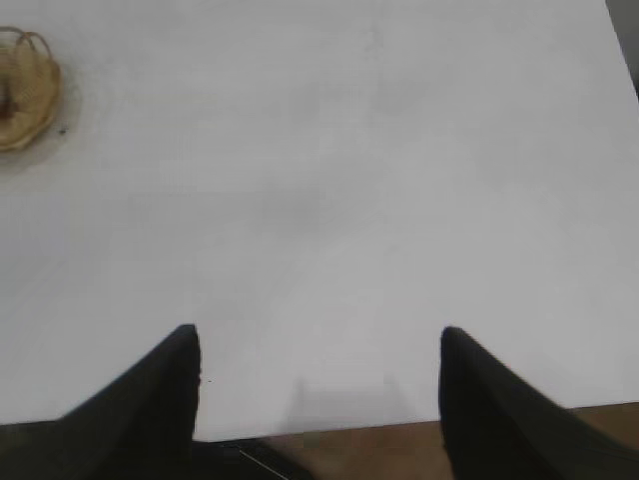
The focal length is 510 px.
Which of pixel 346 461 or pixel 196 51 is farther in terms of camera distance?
pixel 196 51

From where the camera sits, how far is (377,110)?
41.9 cm

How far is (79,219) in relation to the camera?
39.3 centimetres

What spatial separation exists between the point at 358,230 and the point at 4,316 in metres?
0.262

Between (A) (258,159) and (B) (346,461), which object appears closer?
(B) (346,461)

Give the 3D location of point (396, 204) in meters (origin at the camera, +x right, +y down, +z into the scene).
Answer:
(0.056, -0.019, 0.389)

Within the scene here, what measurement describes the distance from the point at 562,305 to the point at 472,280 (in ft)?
0.203

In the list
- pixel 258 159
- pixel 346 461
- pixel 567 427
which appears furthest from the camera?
pixel 258 159

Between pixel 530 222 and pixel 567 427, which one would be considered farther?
pixel 530 222

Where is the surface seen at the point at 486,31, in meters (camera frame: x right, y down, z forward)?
(0.141, -0.170, 0.444)

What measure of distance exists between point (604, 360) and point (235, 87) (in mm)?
344

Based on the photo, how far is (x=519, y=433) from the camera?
0.262 ft

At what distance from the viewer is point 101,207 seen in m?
0.396

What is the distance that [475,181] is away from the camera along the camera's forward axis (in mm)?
394

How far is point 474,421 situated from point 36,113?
0.429m

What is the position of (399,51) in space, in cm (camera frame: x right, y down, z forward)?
(6.6, -15.2, 43.9)

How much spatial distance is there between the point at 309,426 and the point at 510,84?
309 millimetres

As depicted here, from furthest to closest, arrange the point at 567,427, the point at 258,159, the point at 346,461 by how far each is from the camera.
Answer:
the point at 258,159 > the point at 346,461 > the point at 567,427

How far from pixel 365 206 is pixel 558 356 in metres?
0.168

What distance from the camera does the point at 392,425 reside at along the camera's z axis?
1.101ft

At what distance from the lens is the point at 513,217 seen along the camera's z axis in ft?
1.255

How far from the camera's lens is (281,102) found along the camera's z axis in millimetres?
424

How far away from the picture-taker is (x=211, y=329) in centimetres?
36.1
